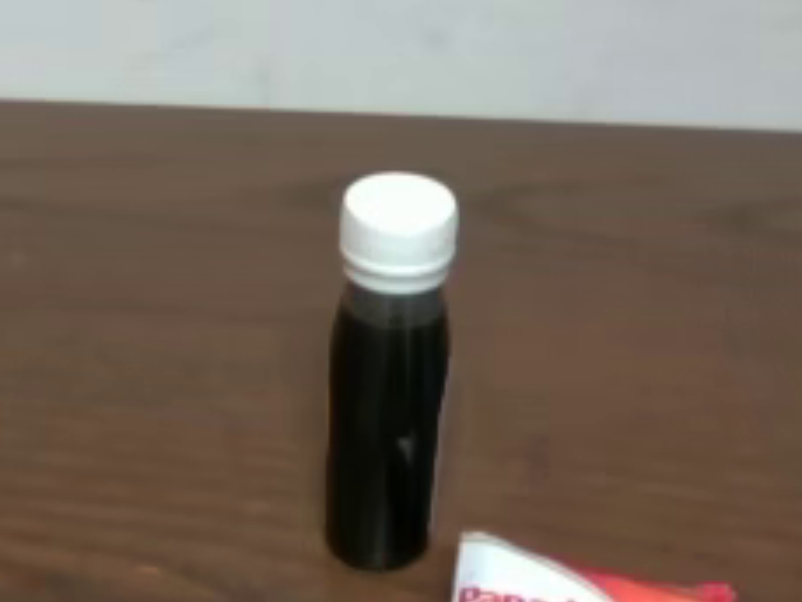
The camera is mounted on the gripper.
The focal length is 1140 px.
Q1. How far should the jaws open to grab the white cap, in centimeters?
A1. 2.8 cm.

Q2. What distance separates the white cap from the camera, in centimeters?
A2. 28.7 cm.

